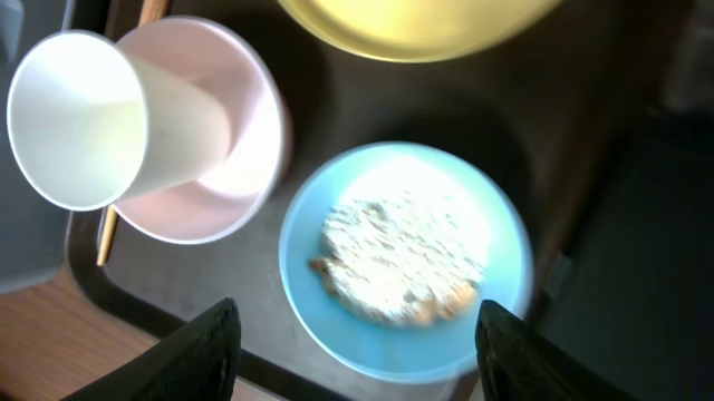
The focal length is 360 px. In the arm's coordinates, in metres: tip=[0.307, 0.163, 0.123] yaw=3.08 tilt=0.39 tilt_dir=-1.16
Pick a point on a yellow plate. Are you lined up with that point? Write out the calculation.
Yellow plate: at (407, 31)
Spot straight below the gripper: (391, 241)
Offset right in the picture ≈ 0.007 m
Offset up in the picture ≈ 0.120 m
Picture right, in the arm's axes = (cos(yaw), sin(yaw)) = (cos(3.08), sin(3.08)) = (-0.998, 0.062)
Picture up, in the arm's axes = (-sin(yaw), cos(yaw)) = (-0.062, -0.998)
Move = offset right * picture right + offset up * picture up = 0.007 * (-0.998, 0.062) + 0.120 * (-0.062, -0.998) = (-0.014, -0.119) m
Target = tip + move = (0.307, 0.163) + (-0.014, -0.119) = (0.293, 0.044) m
Distance to move = sqrt((-0.014)^2 + (-0.119)^2) = 0.120 m
Lined up (within 0.02 m)? 0.120 >= 0.02, so no
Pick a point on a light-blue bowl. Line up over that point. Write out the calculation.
Light-blue bowl: at (403, 355)
Spot straight below the gripper: (391, 241)
Offset right in the picture ≈ 0.008 m
Offset up in the picture ≈ -0.060 m
Picture right, in the arm's axes = (cos(yaw), sin(yaw)) = (cos(3.08), sin(3.08)) = (-0.998, 0.062)
Picture up, in the arm's axes = (-sin(yaw), cos(yaw)) = (-0.062, -0.998)
Move = offset right * picture right + offset up * picture up = 0.008 * (-0.998, 0.062) + (-0.060) * (-0.062, -0.998) = (-0.004, 0.060) m
Target = tip + move = (0.307, 0.163) + (-0.004, 0.060) = (0.303, 0.223) m
Distance to move = sqrt((-0.004)^2 + 0.060^2) = 0.060 m
Lined up to begin with (within 0.02 m)? 0.060 >= 0.02, so no
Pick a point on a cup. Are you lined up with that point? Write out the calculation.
Cup: at (152, 144)
Spot straight below the gripper: (391, 241)
Offset right in the picture ≈ -0.097 m
Offset up in the picture ≈ 0.053 m
Picture right, in the arm's axes = (cos(yaw), sin(yaw)) = (cos(3.08), sin(3.08)) = (-0.998, 0.062)
Picture up, in the arm's axes = (-sin(yaw), cos(yaw)) = (-0.062, -0.998)
Move = offset right * picture right + offset up * picture up = -0.097 * (-0.998, 0.062) + 0.053 * (-0.062, -0.998) = (0.094, -0.059) m
Target = tip + move = (0.307, 0.163) + (0.094, -0.059) = (0.401, 0.104) m
Distance to move = sqrt(0.094^2 + (-0.059)^2) = 0.111 m
Lined up (within 0.02 m)? 0.111 >= 0.02, so no
